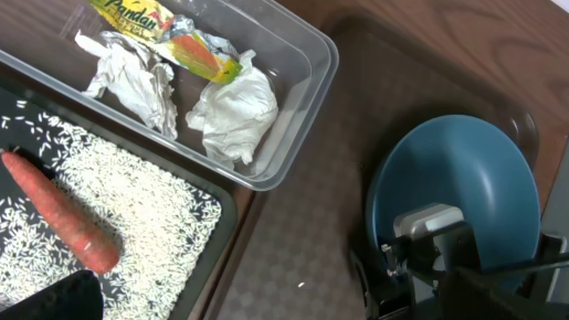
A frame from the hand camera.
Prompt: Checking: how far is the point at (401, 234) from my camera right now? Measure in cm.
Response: 24.8cm.

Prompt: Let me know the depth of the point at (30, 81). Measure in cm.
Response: 29.8cm.

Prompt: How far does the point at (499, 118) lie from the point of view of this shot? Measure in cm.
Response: 45.1cm.

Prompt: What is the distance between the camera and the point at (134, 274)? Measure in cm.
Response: 31.5cm.

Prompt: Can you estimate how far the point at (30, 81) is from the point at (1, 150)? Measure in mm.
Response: 64mm.

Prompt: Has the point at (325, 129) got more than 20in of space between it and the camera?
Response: No.

